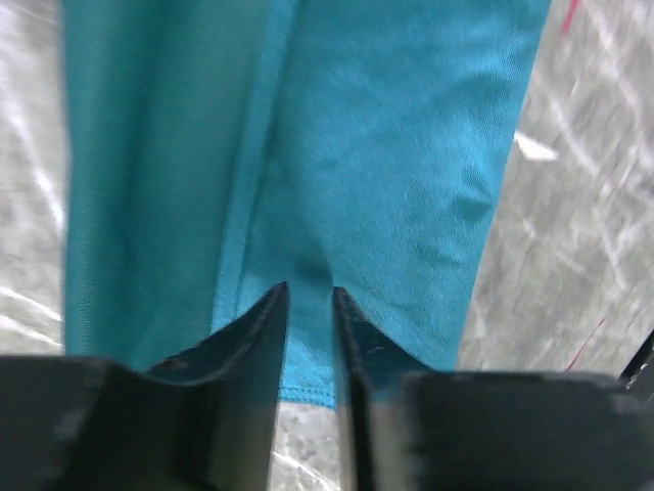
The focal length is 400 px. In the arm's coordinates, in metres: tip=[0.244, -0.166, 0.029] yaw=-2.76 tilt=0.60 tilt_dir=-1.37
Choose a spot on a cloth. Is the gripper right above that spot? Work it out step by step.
Cloth: pixel (314, 143)
Spot straight below the gripper: (306, 278)
Gap right in the picture ≈ 0.002 m
Gap up in the picture ≈ 0.054 m
Picture right, in the arm's axes = (cos(yaw), sin(yaw)) = (cos(-2.76), sin(-2.76)) = (-0.928, -0.372)
Picture up, in the arm's axes = (-sin(yaw), cos(yaw)) = (0.372, -0.928)
Move = gap right × picture right + gap up × picture up = 0.002 × (-0.928, -0.372) + 0.054 × (0.372, -0.928) = (0.018, -0.051) m
Goal = tip + move = (0.244, -0.166) + (0.018, -0.051) = (0.262, -0.217) m
Length of the move = √(0.018² + (-0.051)²) = 0.054 m
Lined up (within 0.02 m)? 0.054 ≥ 0.02, so no
